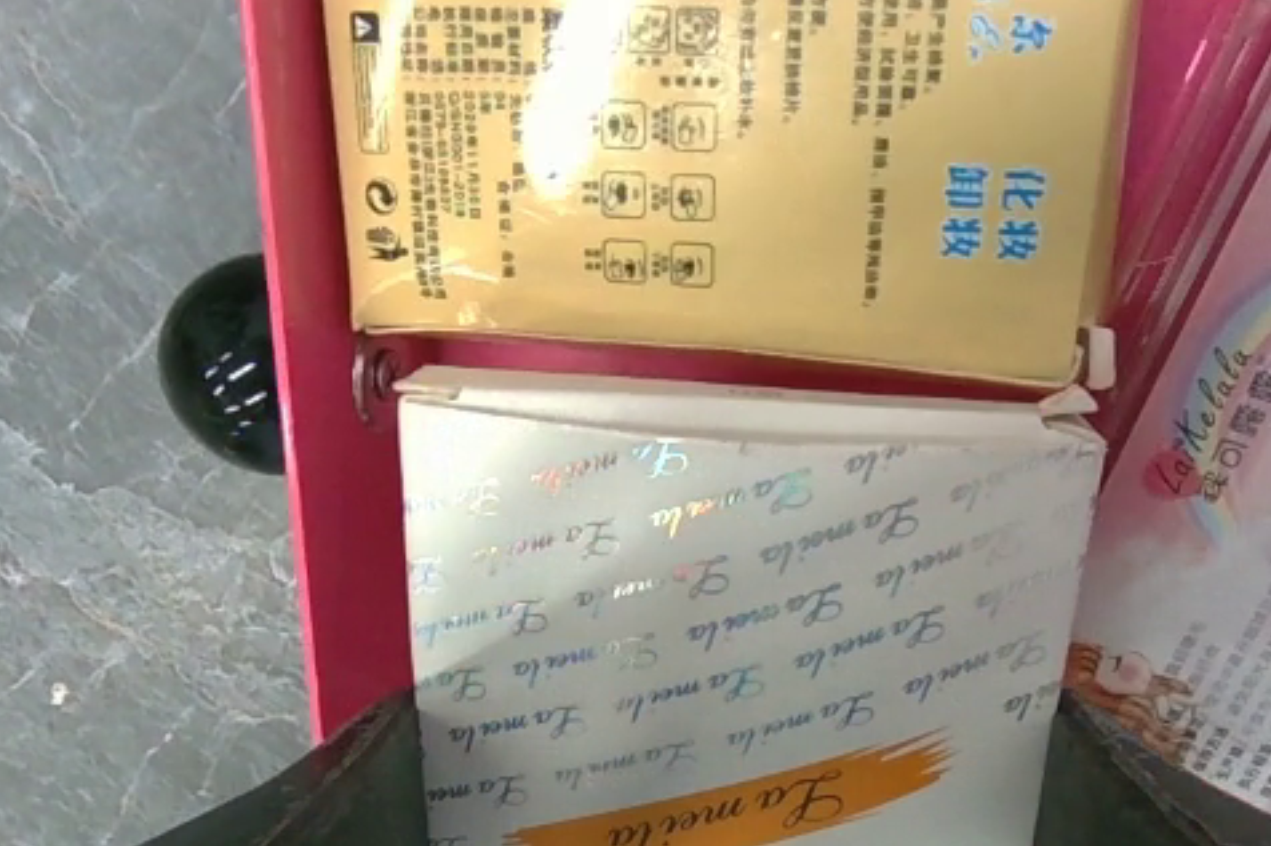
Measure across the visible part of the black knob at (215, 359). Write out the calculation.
Physical span: about 2.5 cm
Endpoints: (206, 272), (227, 461)
Span in the image = sqrt((227 - 206)^2 + (461 - 272)^2) = 190 px
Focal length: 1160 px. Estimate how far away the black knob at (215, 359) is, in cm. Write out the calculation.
Distance = focal length * physical span / span in the image = 1160 * 2.5 / 190 = 15.3 cm
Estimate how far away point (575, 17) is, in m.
0.13
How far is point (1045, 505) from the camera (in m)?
0.12
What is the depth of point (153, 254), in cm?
18.9
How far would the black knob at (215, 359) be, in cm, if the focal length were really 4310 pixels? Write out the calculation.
Distance = focal length * physical span / span in the image = 4310 * 2.5 / 190 = 56.7 cm
